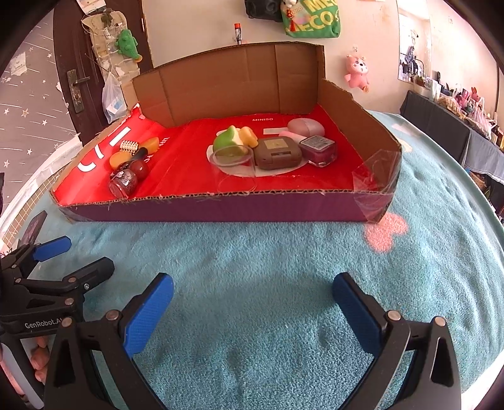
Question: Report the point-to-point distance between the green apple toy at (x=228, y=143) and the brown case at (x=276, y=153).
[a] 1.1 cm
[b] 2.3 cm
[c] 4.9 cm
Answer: c

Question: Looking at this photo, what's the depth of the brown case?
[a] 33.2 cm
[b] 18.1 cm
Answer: b

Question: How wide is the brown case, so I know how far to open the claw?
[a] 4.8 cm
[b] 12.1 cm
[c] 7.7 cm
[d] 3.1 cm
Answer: a

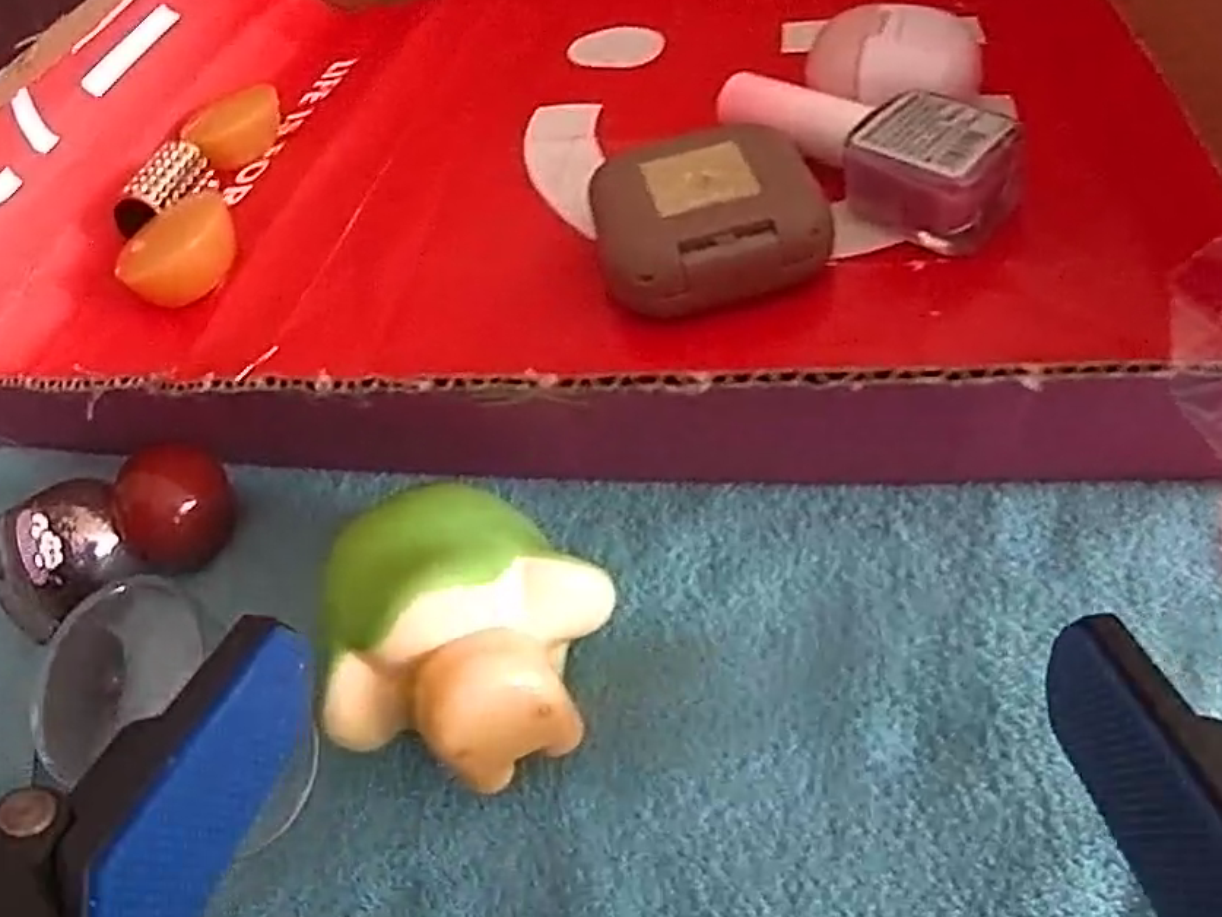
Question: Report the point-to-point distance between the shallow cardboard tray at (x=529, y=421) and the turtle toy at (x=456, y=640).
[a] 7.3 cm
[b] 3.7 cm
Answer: b

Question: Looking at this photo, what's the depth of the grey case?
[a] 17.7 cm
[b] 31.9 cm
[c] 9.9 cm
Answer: a

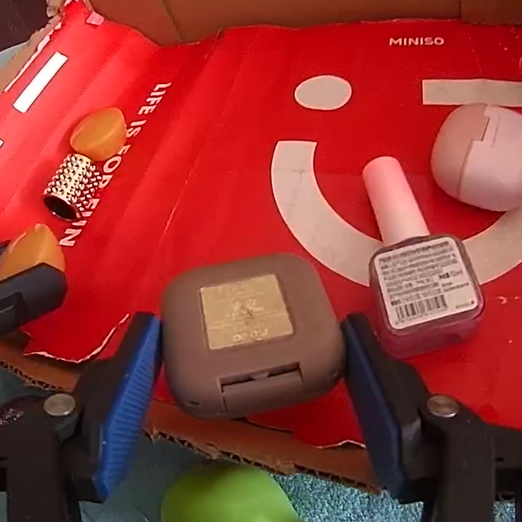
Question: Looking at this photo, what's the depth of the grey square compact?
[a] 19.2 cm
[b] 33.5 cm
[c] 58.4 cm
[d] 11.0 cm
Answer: d

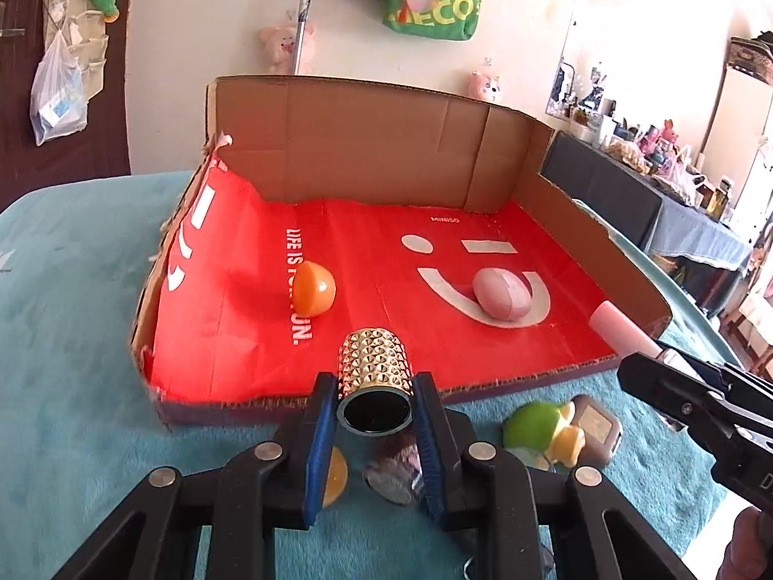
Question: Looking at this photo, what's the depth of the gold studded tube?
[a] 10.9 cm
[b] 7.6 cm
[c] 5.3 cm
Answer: a

